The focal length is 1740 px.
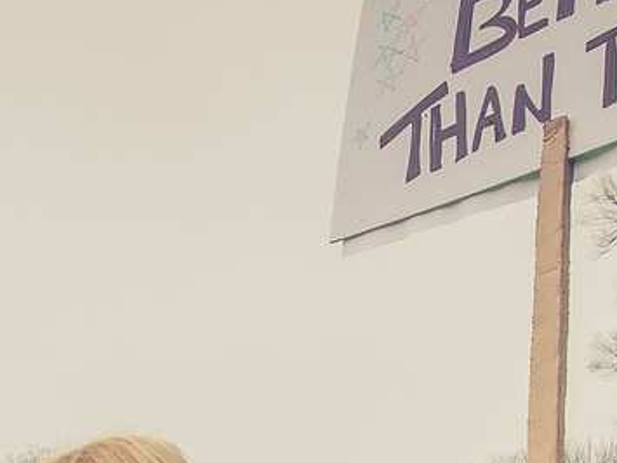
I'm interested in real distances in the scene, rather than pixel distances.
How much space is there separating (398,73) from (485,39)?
29cm

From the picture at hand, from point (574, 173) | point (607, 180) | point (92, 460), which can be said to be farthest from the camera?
point (607, 180)

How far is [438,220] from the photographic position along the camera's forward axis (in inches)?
177

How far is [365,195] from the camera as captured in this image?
463 cm

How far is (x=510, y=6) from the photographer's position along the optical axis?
174 inches

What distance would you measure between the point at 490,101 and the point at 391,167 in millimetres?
355

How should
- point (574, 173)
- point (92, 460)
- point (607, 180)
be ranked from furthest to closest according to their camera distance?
point (607, 180), point (574, 173), point (92, 460)

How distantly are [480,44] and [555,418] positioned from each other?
3.91 feet

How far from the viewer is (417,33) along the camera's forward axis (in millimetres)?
4649

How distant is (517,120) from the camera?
430 centimetres

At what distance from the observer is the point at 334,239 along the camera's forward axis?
4731mm

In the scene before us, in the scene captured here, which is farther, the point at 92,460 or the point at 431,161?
the point at 431,161

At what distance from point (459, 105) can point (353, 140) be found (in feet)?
1.21

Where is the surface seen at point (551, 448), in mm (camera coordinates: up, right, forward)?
(-454, 511, 3633)

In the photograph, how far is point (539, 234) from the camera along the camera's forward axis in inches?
156

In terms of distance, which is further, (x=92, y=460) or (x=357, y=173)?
(x=357, y=173)

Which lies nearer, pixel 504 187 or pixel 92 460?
pixel 92 460

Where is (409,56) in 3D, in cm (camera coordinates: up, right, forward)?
(47, 27, 464)

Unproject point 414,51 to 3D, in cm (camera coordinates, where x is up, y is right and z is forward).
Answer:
(48, 28, 464)

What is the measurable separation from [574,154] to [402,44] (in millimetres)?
721

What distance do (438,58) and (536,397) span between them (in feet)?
3.85

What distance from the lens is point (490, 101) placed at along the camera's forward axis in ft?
14.4

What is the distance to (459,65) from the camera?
4.50 metres
